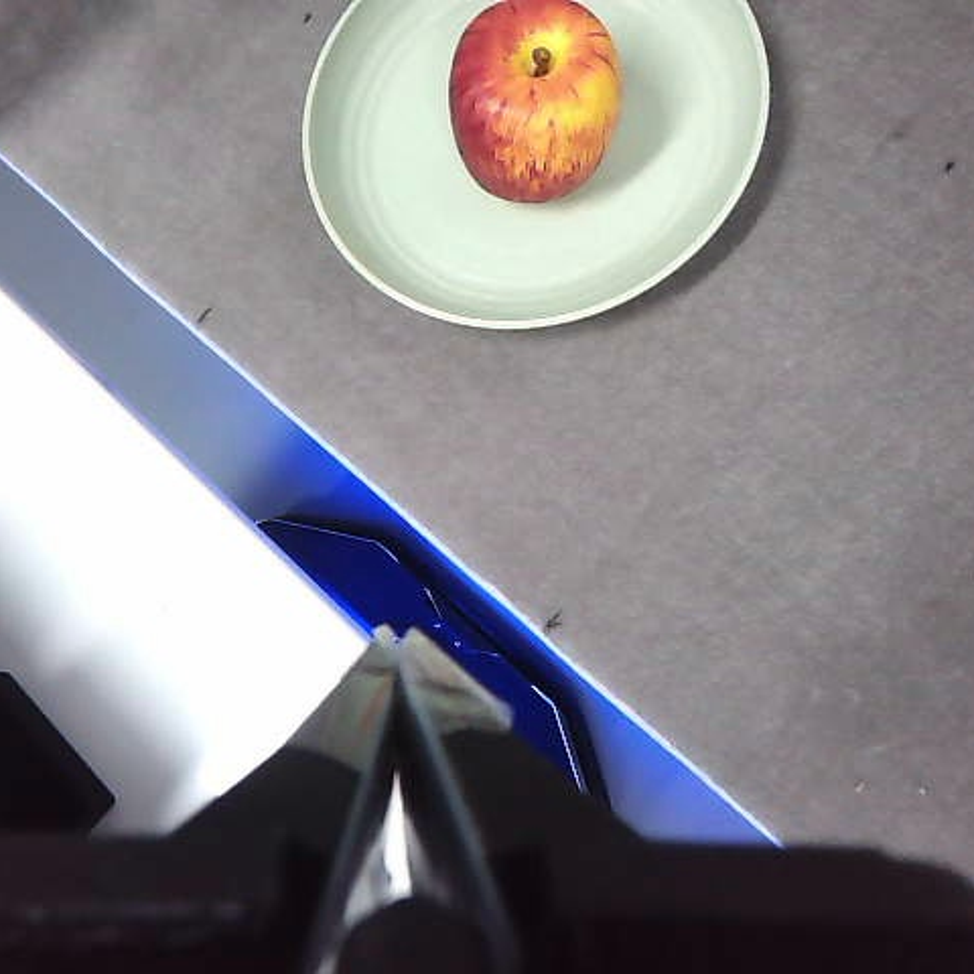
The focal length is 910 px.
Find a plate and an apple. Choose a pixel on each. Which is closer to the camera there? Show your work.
Plate: at (404, 201), depth ≈ 43.1 cm
Apple: at (536, 96), depth ≈ 35.4 cm
Comparison: 35.4 < 43.1
Answer: apple
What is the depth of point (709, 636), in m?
0.368
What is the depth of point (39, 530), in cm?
44.2
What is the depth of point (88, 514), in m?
0.438
